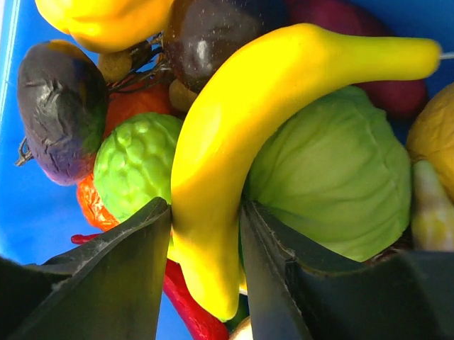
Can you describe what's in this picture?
Two black gripper fingers are around a yellow banana above a blue surface or container filled with colourful fruits and vegetables, including a green cabbage, a bumpy green fruit and something long and red.
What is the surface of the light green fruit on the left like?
It is covered in rounded bumps.
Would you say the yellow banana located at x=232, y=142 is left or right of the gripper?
right
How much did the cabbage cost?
Can't tell from the photo.
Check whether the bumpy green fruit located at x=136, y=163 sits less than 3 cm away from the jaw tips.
nope
